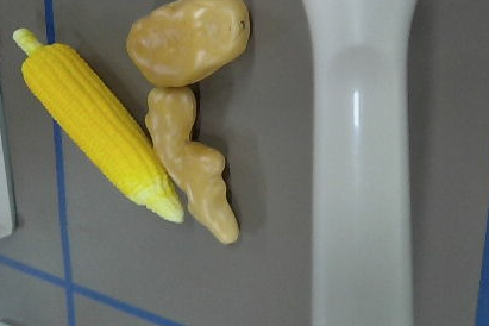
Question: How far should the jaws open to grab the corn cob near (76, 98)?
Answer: Around 1.8 in.

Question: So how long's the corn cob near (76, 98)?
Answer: Around 8.5 in.

